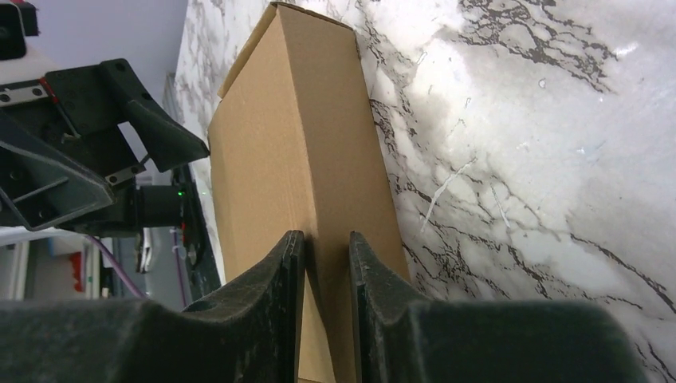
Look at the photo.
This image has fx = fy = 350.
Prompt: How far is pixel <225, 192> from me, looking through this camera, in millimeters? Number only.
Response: 242

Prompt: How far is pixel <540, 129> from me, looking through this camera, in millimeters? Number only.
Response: 120

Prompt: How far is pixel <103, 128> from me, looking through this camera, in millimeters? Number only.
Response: 280

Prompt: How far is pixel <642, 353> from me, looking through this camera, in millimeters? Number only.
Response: 98

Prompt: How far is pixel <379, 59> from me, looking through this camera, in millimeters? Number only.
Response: 185

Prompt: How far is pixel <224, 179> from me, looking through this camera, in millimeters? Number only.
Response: 243

